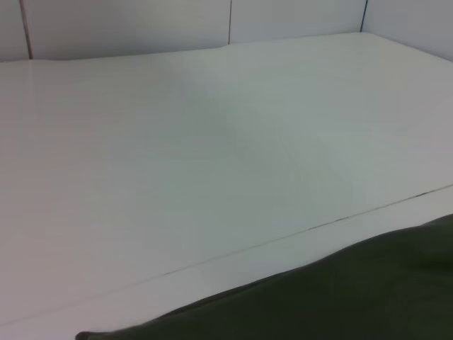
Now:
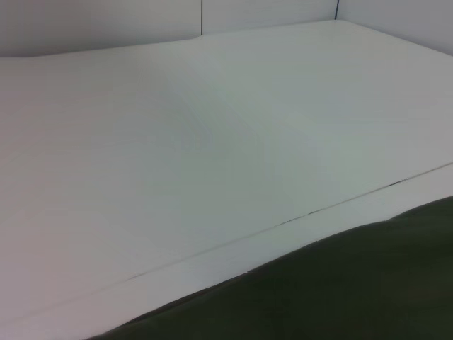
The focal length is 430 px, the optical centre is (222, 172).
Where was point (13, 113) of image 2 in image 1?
[52, 114]
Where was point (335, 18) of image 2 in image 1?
[360, 31]
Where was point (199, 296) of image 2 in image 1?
[232, 294]
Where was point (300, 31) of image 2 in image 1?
[327, 42]
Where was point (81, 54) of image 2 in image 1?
[115, 60]
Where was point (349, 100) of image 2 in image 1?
[376, 111]
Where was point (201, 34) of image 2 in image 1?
[229, 42]
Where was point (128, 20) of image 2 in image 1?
[160, 27]
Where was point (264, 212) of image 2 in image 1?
[293, 217]
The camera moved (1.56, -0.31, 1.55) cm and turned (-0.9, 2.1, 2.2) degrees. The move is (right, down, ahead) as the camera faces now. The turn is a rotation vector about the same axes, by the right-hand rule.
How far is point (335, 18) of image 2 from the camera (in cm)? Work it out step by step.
In image 1: (360, 31)
Lens distortion: small
Without the rotation = (360, 31) rotated by (0.9, -2.1, -2.2) degrees = (338, 20)
Shift in x = 338 − 335 = 3 px, too small to triangulate
Depth ≈ 108.2 cm
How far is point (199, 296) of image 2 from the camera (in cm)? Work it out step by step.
In image 1: (232, 294)
Lens distortion: small
Without the rotation = (232, 294) rotated by (0.9, -2.1, -2.2) degrees = (221, 287)
Shift in x = 221 − 199 = 22 px
Pixels from centre = 221 − 222 = -1 px
Depth = (focal length × move right − pixels from centre × move ahead) ÷ shift = (430 × 1.56 − (-1) × 1.55) ÷ 22 = (670.8 − (-1.55)) ÷ 22 = 672.35 ÷ 22 = 30.6 cm
